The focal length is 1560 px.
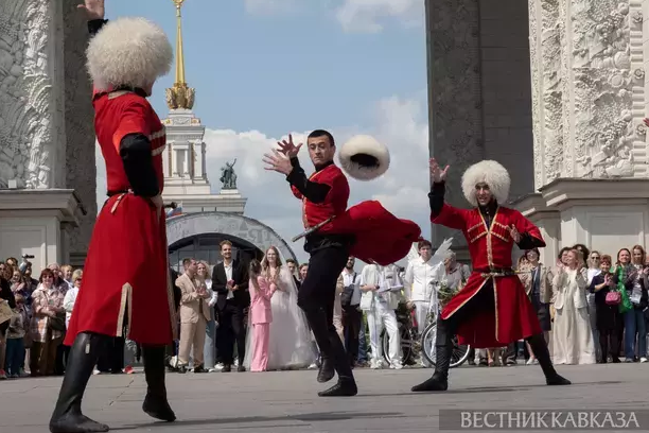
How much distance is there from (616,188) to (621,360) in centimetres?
285

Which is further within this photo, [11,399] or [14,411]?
[11,399]

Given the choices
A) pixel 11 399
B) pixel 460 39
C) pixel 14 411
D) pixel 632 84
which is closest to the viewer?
pixel 14 411

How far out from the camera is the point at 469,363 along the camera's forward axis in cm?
2235

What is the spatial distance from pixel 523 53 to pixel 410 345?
1341 centimetres

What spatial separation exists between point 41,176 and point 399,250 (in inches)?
525

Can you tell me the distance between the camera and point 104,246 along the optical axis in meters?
8.68

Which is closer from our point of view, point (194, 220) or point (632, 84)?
point (632, 84)

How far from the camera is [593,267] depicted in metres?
22.4

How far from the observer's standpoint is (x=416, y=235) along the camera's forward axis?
12678mm

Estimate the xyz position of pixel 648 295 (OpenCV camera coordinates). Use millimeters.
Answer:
(4517, 1102, 21724)

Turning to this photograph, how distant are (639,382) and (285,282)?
10.2 meters

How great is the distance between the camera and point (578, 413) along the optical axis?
8.79 meters

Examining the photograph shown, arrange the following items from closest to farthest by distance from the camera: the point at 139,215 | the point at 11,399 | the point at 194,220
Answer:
1. the point at 139,215
2. the point at 11,399
3. the point at 194,220

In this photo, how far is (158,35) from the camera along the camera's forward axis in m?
9.03

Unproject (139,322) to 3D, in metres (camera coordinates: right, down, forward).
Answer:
(-1.03, 0.59, 8.67)

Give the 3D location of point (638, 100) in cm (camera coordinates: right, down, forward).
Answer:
(488, -180, 2418)

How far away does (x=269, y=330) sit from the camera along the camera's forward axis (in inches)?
897

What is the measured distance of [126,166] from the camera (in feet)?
28.2

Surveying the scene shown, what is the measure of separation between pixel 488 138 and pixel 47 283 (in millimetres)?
15723

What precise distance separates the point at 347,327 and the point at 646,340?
4.68m

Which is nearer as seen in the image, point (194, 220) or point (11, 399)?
point (11, 399)

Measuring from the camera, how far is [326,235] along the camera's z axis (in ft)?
40.3
